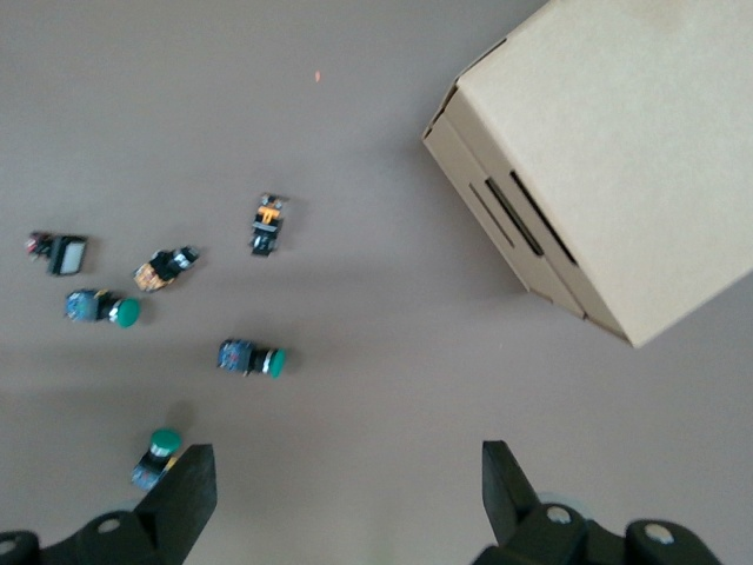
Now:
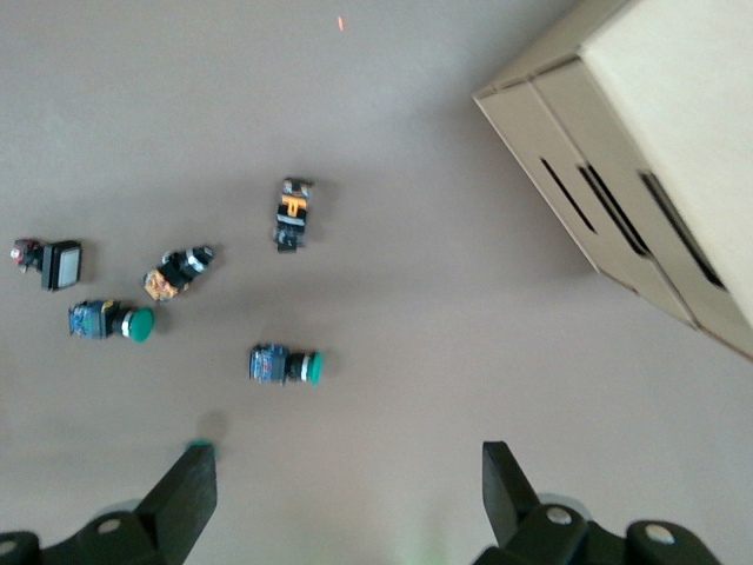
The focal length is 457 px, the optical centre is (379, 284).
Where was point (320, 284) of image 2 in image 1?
[287, 287]
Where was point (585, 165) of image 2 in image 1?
[488, 178]
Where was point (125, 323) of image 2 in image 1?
[114, 309]
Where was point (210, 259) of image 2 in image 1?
[194, 258]
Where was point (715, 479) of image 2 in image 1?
[647, 500]
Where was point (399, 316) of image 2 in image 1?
[355, 320]
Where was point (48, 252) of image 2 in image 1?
[57, 243]
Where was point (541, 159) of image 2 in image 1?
[469, 185]
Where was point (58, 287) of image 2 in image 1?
[60, 274]
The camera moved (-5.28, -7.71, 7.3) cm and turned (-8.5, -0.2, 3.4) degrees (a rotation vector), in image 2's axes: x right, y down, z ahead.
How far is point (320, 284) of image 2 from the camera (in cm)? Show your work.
Same point in image 1: (287, 287)
Lens distortion: small
With the camera's turn undone = (287, 287) rotated by (8.5, 0.2, -3.4) degrees = (286, 224)
Shift in y = 224 - 284 = -60 px
Pixels from centre = 224 - 284 = -60 px
Depth = (focal length * move down - pixels from centre * move ahead) / shift = (457 * (-7.71) - (-60) * 7.3) / (-60) = (-3523.47 - (-438)) / (-60) = -3085.47 / (-60) = 51.4 cm
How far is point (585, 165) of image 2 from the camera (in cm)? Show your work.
Same point in image 1: (488, 178)
Lens distortion: small
With the camera's turn undone = (488, 178) rotated by (8.5, 0.2, -3.4) degrees = (486, 97)
Shift in x = 486 - 585 = -99 px
Pixels from centre = 486 - 379 = 107 px
Depth = (focal length * move right - pixels from centre * move ahead) / shift = (457 * (-5.28) - 107 * 7.3) / (-99) = (-2412.96 - 781.1) / (-99) = -3194.06 / (-99) = 32.3 cm
